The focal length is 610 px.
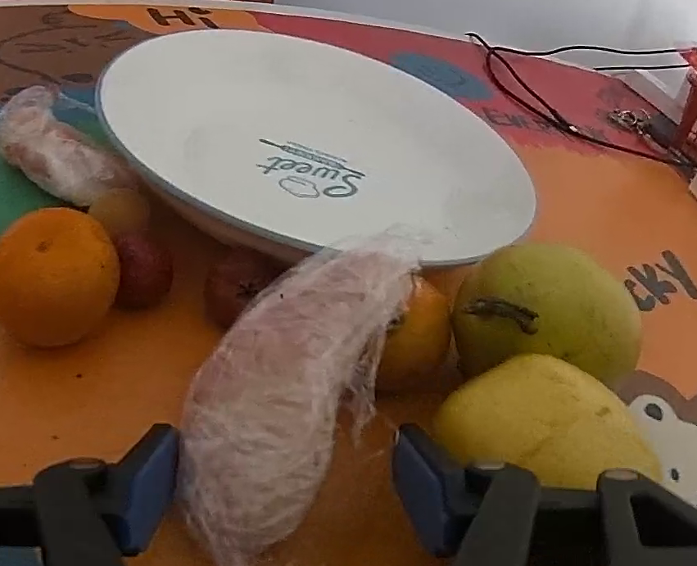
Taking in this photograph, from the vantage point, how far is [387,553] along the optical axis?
6.36 inches

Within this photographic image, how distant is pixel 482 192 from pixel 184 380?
0.17 metres

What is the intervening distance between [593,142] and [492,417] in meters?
0.44

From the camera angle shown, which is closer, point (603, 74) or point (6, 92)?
point (6, 92)

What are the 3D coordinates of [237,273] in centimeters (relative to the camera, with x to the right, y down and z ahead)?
(-3.7, -0.3, 19.9)

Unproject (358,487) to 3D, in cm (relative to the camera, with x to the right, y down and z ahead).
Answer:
(0.4, 6.1, 17.5)

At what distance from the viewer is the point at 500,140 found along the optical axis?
1.028ft

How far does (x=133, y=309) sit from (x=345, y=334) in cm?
8.0

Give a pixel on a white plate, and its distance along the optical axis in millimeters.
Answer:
(377, 106), 339 millimeters

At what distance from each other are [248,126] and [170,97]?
0.05 metres

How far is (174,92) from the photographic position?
0.28m

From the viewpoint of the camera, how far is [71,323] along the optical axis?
6.42 inches

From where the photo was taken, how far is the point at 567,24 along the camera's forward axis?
3.273 feet

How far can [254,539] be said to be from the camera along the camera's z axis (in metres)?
0.14

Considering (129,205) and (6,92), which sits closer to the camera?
(129,205)

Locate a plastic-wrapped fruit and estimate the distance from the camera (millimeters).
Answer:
(282,383), 156 millimeters

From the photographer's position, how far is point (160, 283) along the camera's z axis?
195mm

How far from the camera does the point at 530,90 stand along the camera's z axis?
539 mm

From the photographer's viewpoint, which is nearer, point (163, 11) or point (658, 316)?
point (658, 316)
